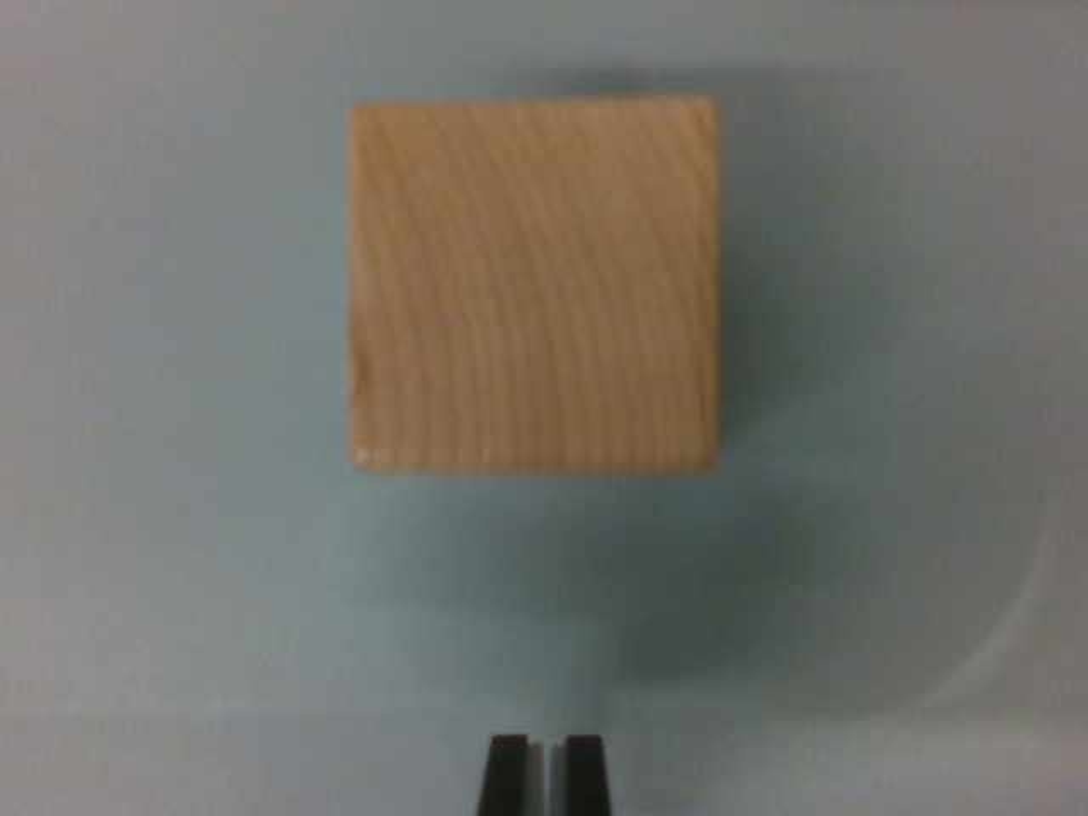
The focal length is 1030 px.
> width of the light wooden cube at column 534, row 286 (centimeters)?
about 4.3cm
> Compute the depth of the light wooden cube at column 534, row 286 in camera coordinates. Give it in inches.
about 4.8in
